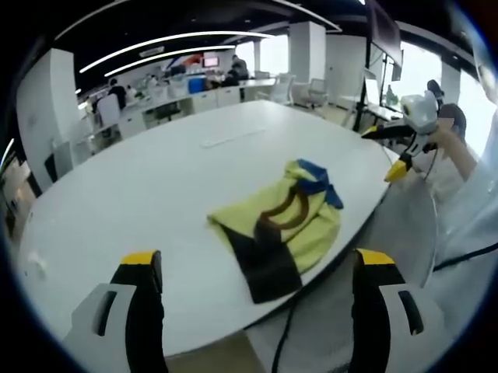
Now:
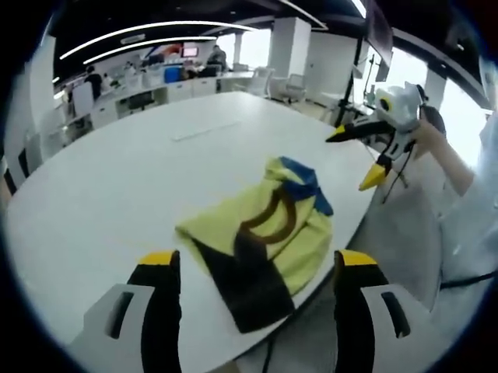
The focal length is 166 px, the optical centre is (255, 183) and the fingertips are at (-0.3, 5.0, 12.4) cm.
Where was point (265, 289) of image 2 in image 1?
[278, 267]
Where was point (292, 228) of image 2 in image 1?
[305, 217]
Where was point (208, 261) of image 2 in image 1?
[233, 242]
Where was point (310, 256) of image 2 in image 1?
[319, 241]
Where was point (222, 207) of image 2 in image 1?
[246, 200]
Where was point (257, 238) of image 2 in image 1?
[274, 225]
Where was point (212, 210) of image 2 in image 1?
[237, 203]
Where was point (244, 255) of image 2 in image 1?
[262, 238]
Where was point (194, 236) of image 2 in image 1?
[223, 223]
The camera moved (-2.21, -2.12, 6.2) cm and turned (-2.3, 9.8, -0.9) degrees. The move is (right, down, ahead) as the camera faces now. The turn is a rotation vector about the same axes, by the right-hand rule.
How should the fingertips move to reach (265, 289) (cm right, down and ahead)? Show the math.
In image 1: (278, 267)
Lens distortion: too large to triangulate
Depth ~ 20.2 cm
Right of the camera ~ 1.4 cm
Down from the camera ~ 15.2 cm
Offset = (right, down, depth) - fingertips = (1.4, 15.2, 20.2) - (-0.3, 5.0, 12.4) = (1.7, 10.2, 7.8) cm
Between the fingers? no
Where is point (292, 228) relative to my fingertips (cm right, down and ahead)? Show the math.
In image 1: (305, 217)
Lens distortion: small
Corrected for the turn = (305, 217) rotated by (2.3, -9.8, 0.9) degrees = (275, 210)
Parallax in y = 210 - 228 = -18 px
Pixels from centre = 210 - 183 = 27 px
Depth = (focal length * move down - pixels from centre * move ahead) / parallax = (166 * (-2.12) - 27 * 6.2) / (-18) = (-351.92 - 167.4) / (-18) = -519.32 / (-18) = 28.9 cm
Right of the camera ~ 6.7 cm
Down from the camera ~ 8.1 cm
Offset = (right, down, depth) - fingertips = (6.7, 8.1, 28.9) - (-0.3, 5.0, 12.4) = (7.0, 3.1, 16.5) cm
Between the fingers? no
